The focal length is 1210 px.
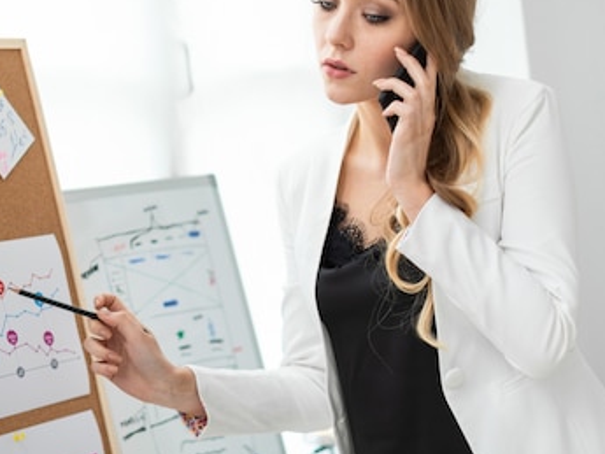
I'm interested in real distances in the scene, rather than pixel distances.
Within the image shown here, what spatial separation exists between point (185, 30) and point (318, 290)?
1.36 m

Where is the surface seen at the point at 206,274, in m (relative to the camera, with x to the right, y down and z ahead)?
(-0.22, 0.11, 2.69)

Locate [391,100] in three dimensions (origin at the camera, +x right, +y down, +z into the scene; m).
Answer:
(0.13, -0.19, 1.81)

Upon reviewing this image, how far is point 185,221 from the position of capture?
2.68 m

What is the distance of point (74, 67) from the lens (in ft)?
8.94

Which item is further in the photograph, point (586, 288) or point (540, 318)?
point (586, 288)

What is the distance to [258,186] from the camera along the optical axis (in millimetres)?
3101

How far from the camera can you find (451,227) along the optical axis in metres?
1.63

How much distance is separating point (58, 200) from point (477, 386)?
2.46ft

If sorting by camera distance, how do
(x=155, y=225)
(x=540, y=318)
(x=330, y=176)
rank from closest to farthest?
(x=540, y=318), (x=330, y=176), (x=155, y=225)

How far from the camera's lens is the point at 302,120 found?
10.4 ft

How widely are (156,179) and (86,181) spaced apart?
0.54 ft

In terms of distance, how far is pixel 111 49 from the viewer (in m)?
2.83

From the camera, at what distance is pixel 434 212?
5.36 feet

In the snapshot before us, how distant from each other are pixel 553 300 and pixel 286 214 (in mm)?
515

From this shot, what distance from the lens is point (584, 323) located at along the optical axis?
285cm

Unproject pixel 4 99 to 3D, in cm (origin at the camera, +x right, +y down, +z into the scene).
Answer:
(-48, -21, 193)

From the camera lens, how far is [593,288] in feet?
9.46

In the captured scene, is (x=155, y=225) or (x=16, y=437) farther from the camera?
(x=155, y=225)

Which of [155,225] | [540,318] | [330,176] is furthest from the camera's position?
[155,225]

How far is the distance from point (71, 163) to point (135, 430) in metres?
0.65

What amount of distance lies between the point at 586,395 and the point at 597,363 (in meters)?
1.16
